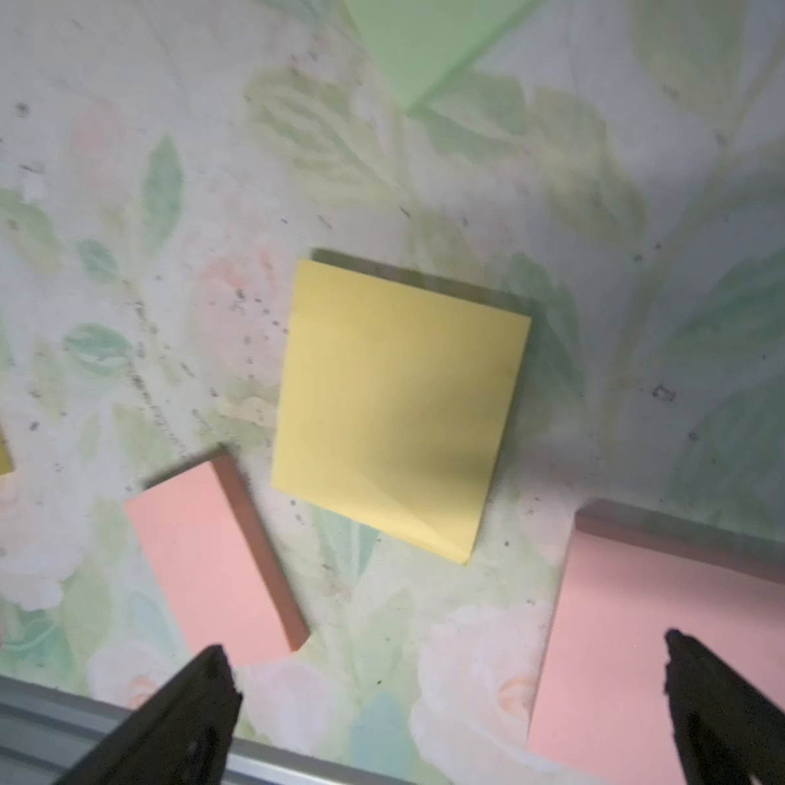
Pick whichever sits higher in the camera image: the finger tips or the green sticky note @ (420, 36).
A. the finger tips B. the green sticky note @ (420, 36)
B.
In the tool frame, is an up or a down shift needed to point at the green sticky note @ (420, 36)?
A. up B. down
A.
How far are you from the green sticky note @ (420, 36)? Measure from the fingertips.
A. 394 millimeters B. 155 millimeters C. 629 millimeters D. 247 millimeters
B.
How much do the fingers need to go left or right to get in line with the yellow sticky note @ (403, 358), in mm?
Left 12 millimeters.
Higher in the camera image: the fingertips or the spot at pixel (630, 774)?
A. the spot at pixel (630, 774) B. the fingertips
B.
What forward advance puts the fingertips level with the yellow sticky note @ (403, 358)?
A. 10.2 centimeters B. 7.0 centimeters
B.
